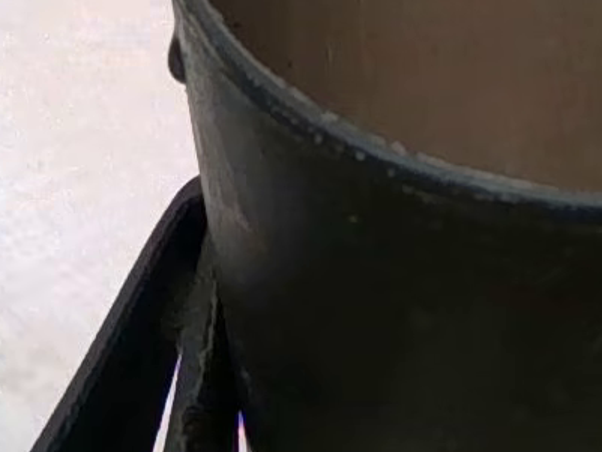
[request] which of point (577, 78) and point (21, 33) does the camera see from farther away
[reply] Point (21, 33)
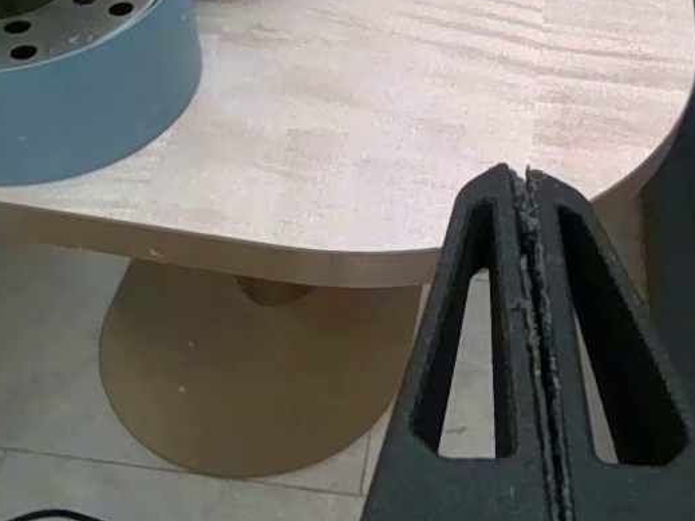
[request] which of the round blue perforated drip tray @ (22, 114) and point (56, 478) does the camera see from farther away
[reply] Point (56, 478)
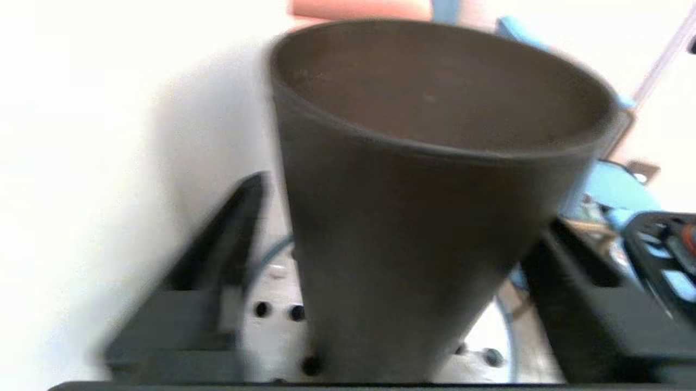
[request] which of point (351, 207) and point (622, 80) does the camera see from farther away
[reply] Point (622, 80)
